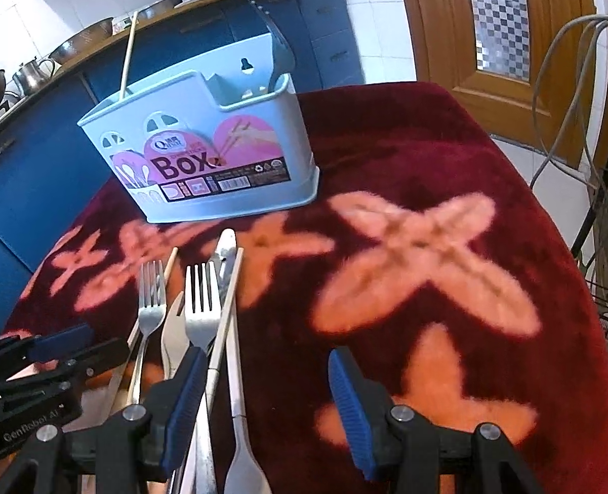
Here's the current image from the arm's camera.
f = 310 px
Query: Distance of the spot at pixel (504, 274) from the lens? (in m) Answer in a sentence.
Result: The spot at pixel (504, 274) sits 0.170 m from the camera.
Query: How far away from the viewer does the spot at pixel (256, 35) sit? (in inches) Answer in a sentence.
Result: From the lens, the spot at pixel (256, 35) is about 34.0 in away.
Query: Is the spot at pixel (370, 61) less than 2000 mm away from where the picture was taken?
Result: yes
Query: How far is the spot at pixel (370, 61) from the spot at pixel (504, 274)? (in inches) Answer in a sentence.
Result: A straight line from the spot at pixel (370, 61) to the spot at pixel (504, 274) would be 62.1 in long.
